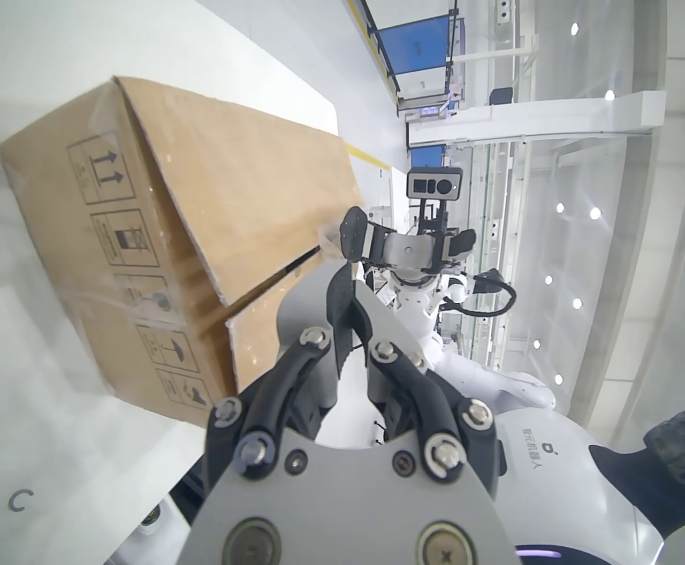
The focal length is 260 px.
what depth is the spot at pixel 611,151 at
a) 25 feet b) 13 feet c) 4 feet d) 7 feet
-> b)
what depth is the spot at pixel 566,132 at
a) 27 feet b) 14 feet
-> b)
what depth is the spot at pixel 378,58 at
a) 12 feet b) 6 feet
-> a)
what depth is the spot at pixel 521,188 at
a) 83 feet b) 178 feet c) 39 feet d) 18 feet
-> d)
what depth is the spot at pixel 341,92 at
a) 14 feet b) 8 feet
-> b)
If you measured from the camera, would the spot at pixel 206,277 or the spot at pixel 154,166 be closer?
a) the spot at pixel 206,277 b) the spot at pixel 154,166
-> b)
